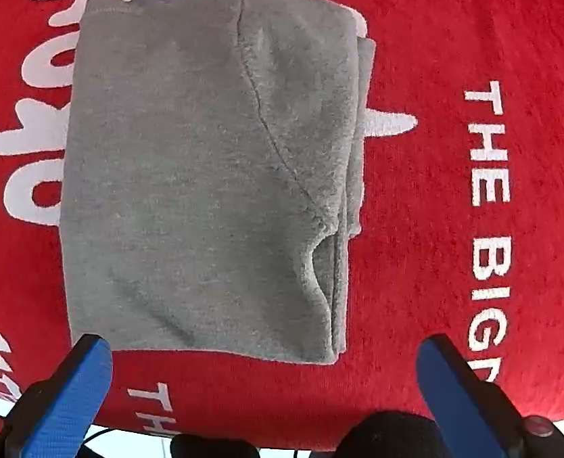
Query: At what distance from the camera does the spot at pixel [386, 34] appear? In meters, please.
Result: Roughly 0.31 meters.
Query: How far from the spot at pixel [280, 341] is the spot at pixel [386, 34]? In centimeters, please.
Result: Roughly 25 centimeters.
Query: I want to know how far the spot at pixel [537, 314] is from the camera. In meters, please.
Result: Roughly 0.29 meters.
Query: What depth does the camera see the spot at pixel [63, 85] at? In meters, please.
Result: Roughly 0.34 meters.
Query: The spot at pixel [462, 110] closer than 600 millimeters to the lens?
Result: Yes.
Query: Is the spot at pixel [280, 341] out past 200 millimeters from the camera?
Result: Yes.
